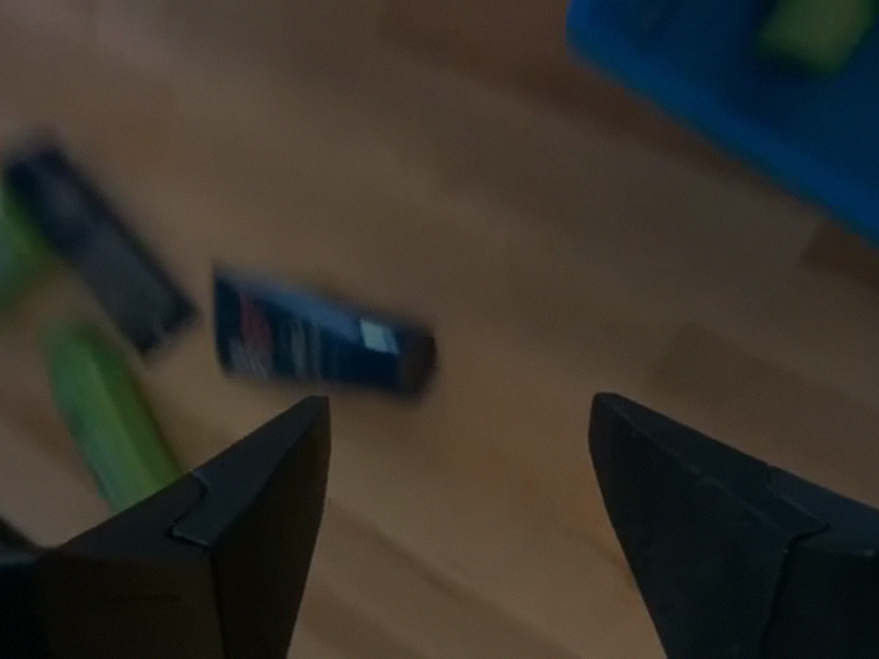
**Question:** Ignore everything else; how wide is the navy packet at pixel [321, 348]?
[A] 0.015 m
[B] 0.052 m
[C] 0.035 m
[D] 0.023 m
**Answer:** C

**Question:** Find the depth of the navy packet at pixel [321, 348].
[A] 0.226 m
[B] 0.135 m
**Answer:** A

